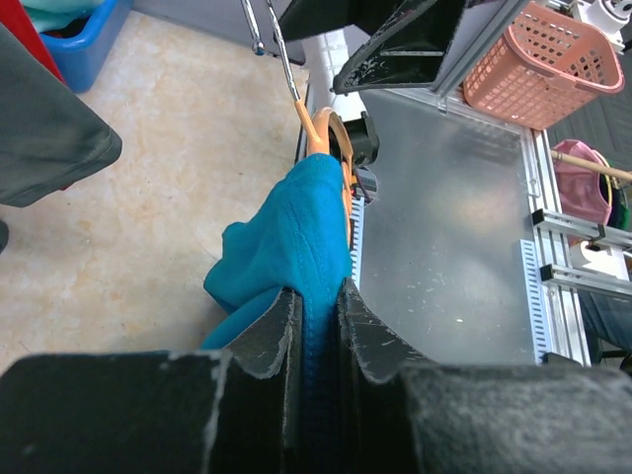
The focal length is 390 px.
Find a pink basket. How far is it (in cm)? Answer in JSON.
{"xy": [540, 94], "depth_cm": 80.6}
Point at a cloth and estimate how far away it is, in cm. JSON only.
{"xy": [292, 247], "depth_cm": 13.9}
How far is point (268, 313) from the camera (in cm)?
10.7
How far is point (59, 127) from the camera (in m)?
0.263
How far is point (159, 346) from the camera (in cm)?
50.2
